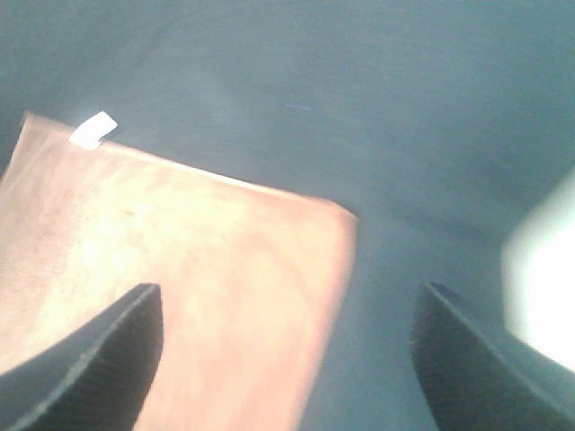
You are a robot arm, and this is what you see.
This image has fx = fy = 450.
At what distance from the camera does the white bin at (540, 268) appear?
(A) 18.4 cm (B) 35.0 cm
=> (B) 35.0 cm
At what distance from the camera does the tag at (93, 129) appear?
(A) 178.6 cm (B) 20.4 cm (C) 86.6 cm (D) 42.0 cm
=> (D) 42.0 cm
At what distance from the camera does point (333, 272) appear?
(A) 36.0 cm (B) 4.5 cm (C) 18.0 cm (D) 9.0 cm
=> (A) 36.0 cm
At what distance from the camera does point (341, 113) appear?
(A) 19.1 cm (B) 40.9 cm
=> (B) 40.9 cm
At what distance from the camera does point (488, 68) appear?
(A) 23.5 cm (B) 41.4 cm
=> (B) 41.4 cm
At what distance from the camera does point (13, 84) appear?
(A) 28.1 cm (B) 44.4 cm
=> (B) 44.4 cm
